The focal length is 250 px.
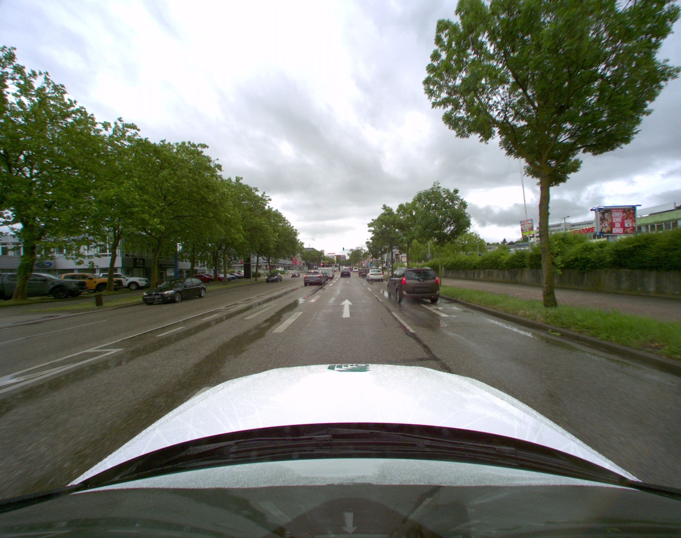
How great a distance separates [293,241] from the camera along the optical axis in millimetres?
41990

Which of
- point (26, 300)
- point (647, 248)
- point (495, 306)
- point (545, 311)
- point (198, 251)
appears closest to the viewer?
point (545, 311)

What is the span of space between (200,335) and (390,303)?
7631 mm

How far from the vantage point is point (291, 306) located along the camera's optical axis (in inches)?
423

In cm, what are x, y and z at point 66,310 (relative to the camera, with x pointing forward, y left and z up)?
(1291, 1415, -214)

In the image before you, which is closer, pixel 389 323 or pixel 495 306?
pixel 389 323

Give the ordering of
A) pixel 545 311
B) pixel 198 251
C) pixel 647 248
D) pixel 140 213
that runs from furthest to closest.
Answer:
1. pixel 198 251
2. pixel 140 213
3. pixel 647 248
4. pixel 545 311

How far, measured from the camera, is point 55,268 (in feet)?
99.4

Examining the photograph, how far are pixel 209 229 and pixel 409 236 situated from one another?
59.2 feet

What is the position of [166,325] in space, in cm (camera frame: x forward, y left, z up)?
(767, 537, -171)

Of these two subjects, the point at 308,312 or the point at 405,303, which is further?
the point at 405,303

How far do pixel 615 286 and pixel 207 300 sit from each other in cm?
2045

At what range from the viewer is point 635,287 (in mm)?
10215

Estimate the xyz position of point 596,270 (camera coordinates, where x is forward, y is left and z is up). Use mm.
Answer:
(11781, -11632, -149)

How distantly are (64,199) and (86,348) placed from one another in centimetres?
1308

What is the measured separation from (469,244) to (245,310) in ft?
242

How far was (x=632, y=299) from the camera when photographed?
8.75 m

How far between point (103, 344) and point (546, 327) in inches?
405

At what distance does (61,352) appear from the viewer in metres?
5.15

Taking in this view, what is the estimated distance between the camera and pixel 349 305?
35.4 ft

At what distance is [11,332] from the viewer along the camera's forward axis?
8.00 meters

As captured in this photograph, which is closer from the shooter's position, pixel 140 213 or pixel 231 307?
pixel 231 307

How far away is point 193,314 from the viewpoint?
9539 millimetres
